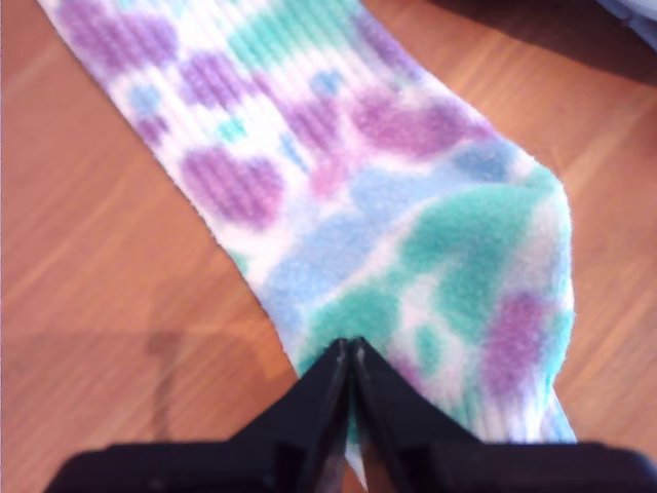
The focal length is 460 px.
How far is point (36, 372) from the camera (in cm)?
12.5
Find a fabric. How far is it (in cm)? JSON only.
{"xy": [377, 215], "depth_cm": 12.5}
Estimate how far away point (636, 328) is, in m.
0.138
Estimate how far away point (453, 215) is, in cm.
12.2
